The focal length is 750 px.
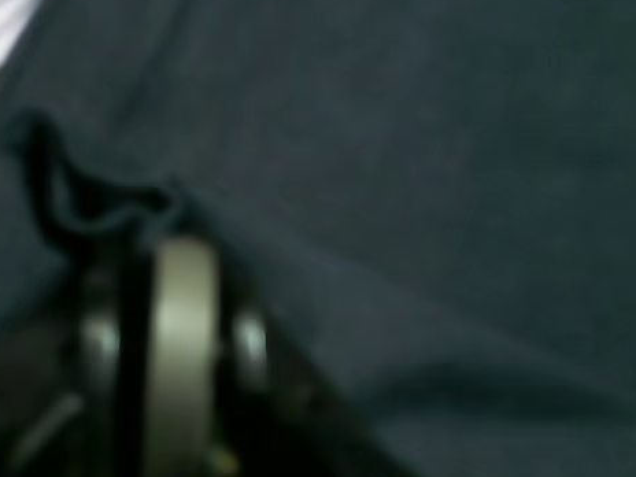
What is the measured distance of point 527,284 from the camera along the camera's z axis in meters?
0.163

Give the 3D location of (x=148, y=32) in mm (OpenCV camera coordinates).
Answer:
(-30, -35, 131)

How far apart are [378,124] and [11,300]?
0.260 feet

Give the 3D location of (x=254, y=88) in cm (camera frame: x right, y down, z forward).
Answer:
(-1.3, -2.7, 14.2)

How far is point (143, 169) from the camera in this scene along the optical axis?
0.122 metres

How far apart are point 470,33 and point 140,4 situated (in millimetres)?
69

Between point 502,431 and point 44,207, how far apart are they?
0.093m

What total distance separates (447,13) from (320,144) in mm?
40

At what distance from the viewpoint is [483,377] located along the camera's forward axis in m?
0.145

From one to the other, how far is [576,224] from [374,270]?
49 mm

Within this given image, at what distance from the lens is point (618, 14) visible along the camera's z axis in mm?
184

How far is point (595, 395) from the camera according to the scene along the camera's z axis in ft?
0.521

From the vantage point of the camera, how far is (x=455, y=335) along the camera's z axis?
144 millimetres

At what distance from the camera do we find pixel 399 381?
13.5 centimetres

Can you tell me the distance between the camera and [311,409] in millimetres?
83

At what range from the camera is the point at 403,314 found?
140 mm

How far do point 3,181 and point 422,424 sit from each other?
8.3cm

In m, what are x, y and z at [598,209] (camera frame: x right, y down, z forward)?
(0.056, -0.005, 0.173)
